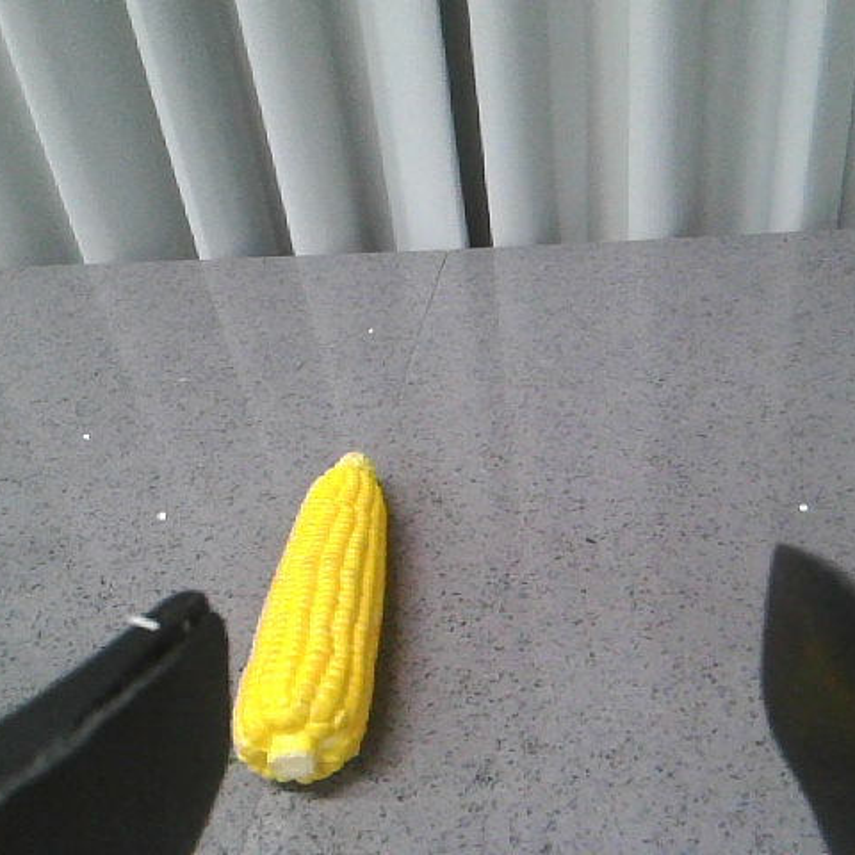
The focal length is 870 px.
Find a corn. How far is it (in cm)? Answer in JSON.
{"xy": [301, 708], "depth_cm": 31.0}
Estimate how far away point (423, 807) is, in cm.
32.3
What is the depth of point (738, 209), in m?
0.717
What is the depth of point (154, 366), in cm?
62.2
